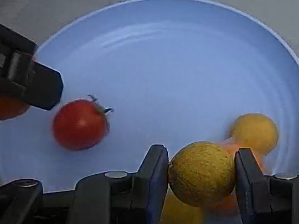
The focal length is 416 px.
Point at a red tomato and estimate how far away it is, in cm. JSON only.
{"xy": [79, 125], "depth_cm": 23.7}
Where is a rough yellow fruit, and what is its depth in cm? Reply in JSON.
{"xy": [201, 173], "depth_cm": 11.9}
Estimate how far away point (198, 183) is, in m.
0.119
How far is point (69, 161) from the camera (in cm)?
24.1
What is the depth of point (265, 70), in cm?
26.6
